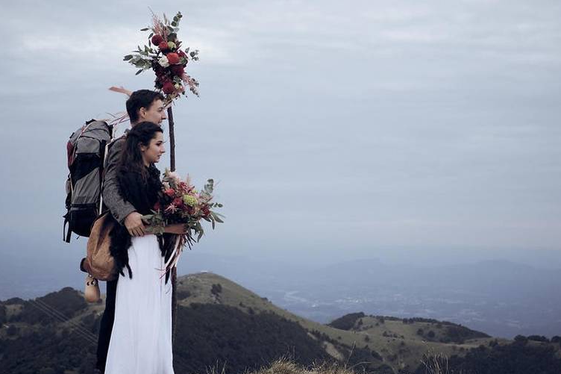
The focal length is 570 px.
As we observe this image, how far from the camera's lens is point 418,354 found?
60.8 metres

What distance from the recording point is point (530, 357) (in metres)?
57.3

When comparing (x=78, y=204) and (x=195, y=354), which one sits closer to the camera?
(x=78, y=204)

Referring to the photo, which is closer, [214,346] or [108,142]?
[108,142]

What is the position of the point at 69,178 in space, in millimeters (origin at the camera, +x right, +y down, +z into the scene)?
(-2646, -112, 7044)

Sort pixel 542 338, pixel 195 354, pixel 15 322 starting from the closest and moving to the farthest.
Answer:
pixel 195 354 → pixel 15 322 → pixel 542 338

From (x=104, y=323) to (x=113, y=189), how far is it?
1775mm

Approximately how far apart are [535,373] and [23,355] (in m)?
44.4

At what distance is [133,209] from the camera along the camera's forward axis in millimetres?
6640

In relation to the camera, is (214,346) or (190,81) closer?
(190,81)

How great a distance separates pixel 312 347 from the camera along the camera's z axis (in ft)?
188

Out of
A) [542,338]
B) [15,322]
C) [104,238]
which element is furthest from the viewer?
[542,338]

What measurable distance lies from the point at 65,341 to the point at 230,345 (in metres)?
13.6

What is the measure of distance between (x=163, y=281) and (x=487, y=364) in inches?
2106

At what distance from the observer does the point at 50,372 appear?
1118 inches

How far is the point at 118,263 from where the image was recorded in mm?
6829

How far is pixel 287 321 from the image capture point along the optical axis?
6486 cm

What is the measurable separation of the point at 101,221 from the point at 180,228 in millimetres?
959

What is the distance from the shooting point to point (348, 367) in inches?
326

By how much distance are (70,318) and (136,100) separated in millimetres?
47248

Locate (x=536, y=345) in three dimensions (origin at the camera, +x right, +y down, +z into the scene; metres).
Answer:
(27.09, 16.76, 60.70)

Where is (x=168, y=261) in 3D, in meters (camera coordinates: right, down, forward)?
(-1.42, 0.95, 7.16)

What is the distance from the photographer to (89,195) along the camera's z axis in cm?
689
